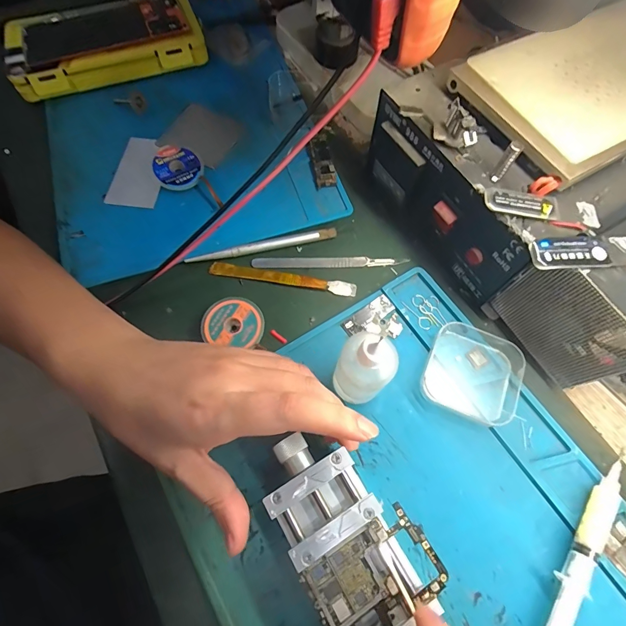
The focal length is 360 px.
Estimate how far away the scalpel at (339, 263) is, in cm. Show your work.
Edge pixels: (250, 262), (407, 262)
Actual span ≈ 13.1 cm
Apparent span = 407 - 250 = 157 px
Distance from the camera = focal length * actual span / apparent span = 360 * 13.1 / 157 = 30.0 cm
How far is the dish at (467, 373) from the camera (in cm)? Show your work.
Edge pixels: (428, 356), (520, 394)
Actual span ≈ 7.1 cm
Apparent span = sqrt((520 - 428)^2 + (394 - 356)^2) = 100 px
Distance from the camera = focal length * actual span / apparent span = 360 * 7.1 / 100 = 25.6 cm
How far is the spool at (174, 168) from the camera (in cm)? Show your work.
Edge pixels: (151, 167), (204, 167)
Actual span ≈ 4.6 cm
Apparent span = 204 - 151 = 53 px
Distance from the camera = focal length * actual span / apparent span = 360 * 4.6 / 53 = 31.2 cm
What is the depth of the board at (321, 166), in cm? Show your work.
Edge pixels: (314, 137), (328, 187)
Actual span ≈ 4.8 cm
Apparent span = sqrt((328 - 314)^2 + (187 - 137)^2) = 52 px
Distance from the camera = focal length * actual span / apparent span = 360 * 4.8 / 52 = 33.2 cm
